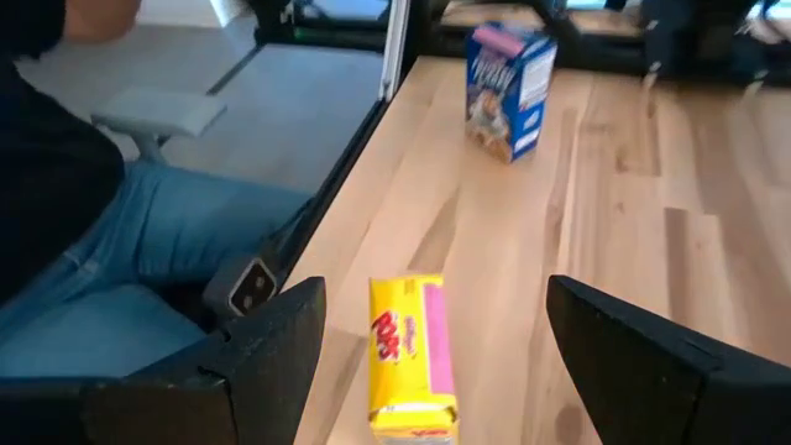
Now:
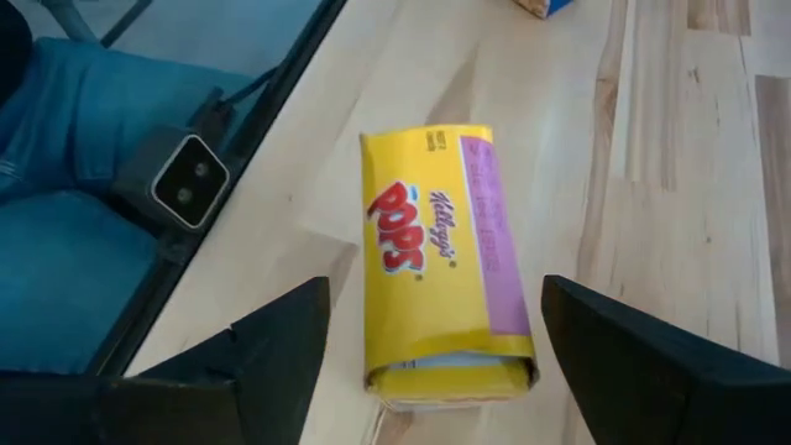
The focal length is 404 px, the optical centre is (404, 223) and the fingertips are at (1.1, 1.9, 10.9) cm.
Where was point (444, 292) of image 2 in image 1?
[409, 372]
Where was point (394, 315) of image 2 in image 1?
[383, 384]
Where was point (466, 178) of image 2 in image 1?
[424, 309]
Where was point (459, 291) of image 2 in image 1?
[416, 371]
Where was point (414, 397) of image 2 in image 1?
[394, 428]
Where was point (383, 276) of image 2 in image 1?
[378, 362]
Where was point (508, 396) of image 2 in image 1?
[444, 429]
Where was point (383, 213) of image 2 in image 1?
[380, 327]
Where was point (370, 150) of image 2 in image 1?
[374, 290]
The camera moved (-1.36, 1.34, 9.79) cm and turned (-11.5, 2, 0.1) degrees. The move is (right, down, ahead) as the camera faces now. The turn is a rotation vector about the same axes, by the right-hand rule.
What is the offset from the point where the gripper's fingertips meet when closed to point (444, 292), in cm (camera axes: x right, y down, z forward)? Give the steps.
Match in image 1: (409, 372)
Lens distortion: small
Without the rotation = (409, 372) rotated by (11.5, -2, -0.1) degrees = (395, 285)
Shift in x = 395 − 444 = -49 px
Pixels from centre = 395 − 404 = -9 px
Depth = (focal length × move right − pixels from centre × move ahead) / shift = (404 × (-1.36) − (-9) × 9.79) / (-49) = (-549.44 − (-88.11)) / (-49) = -461.33 / (-49) = 9.4 cm
Right of the camera = (x − centre x) × depth / focal length = (444 − 404) × 9.4 / 404 = 0.9 cm
Down from the camera = (y − centre y) × depth / focal length = (292 − 223) × 9.4 / 404 = 1.6 cm
Offset = (right, down, depth) − fingertips = (0.9, 1.6, 9.4) − (1.1, 1.9, 10.9) = (-0.2, -0.3, -1.5) cm
Is that point where the fingertips would close? yes
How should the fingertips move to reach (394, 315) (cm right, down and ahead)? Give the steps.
Match in image 1: (383, 384)
Lens distortion: small
Without the rotation = (383, 384) rotated by (11.5, -2, -0.1) degrees = (371, 296)
Shift in x = 371 − 394 = -23 px
Pixels from centre = 371 − 404 = -33 px
Depth = (focal length × move right − pixels from centre × move ahead) / shift = (404 × (-1.36) − (-33) × 9.79) / (-23) = (-549.44 − (-323.07)) / (-23) = -226.37 / (-23) = 9.8 cm
Right of the camera = (x − centre x) × depth / focal length = (394 − 404) × 9.8 / 404 = -0.2 cm
Down from the camera = (y − centre y) × depth / focal length = (315 − 223) × 9.8 / 404 = 2.2 cm
Offset = (right, down, depth) − fingertips = (-0.2, 2.2, 9.8) − (1.1, 1.9, 10.9) = (-1.3, 0.3, -1.1) cm
Is that point where the fingertips would close? yes
